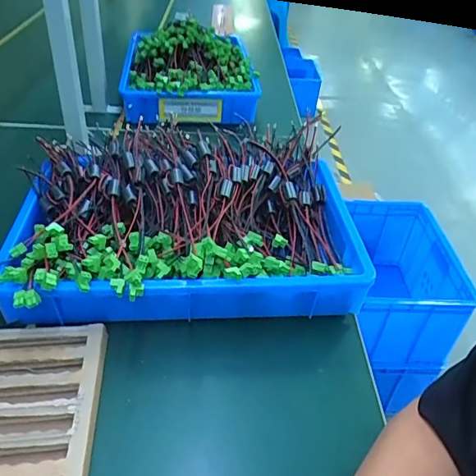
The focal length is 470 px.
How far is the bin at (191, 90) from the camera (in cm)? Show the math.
Edges: (118, 85), (259, 85)
Actual size ≈ 27.9 cm
Size in the image = 259 - 118 = 141 px
Depth = focal length × actual size / size in the image = 470 × 27.9 / 141 = 93.0 cm
